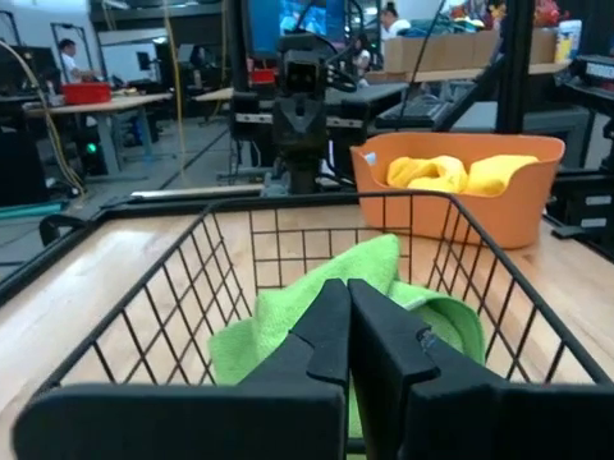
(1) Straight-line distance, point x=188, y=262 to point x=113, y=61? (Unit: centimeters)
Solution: 570.8 cm
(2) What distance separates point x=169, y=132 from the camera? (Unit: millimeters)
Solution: 6041 mm
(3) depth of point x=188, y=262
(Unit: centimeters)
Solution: 59.0 cm
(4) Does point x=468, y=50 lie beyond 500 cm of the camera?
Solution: nope
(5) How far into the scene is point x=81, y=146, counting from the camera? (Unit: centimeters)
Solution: 522.5 cm
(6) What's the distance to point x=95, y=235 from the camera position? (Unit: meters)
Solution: 0.721 m
